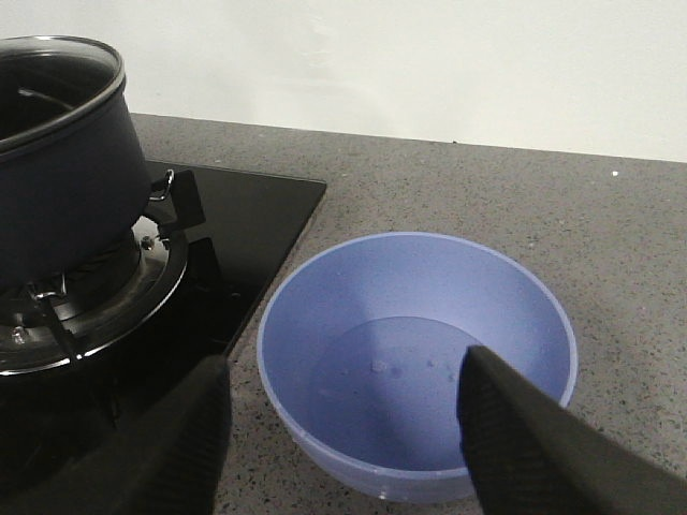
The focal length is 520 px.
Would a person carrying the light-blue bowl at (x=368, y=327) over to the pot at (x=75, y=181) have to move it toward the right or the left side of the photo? left
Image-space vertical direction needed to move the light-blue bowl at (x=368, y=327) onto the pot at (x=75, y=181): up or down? up
